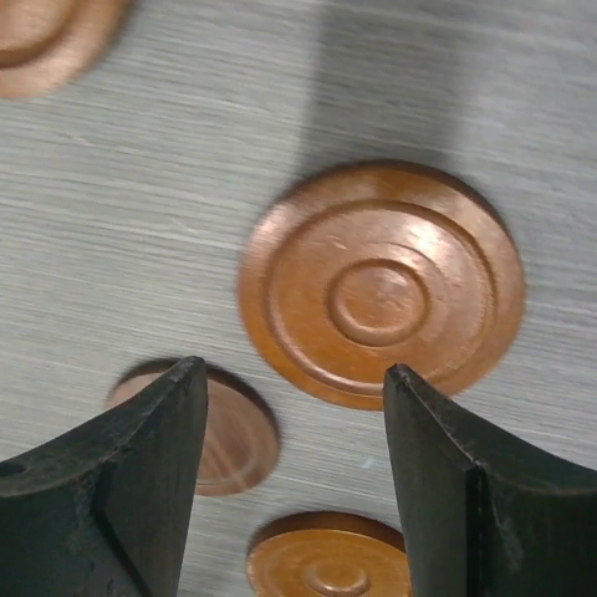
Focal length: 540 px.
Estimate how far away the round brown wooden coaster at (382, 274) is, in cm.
20.8
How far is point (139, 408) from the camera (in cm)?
10.4
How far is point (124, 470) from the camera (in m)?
0.081
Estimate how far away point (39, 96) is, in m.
0.190
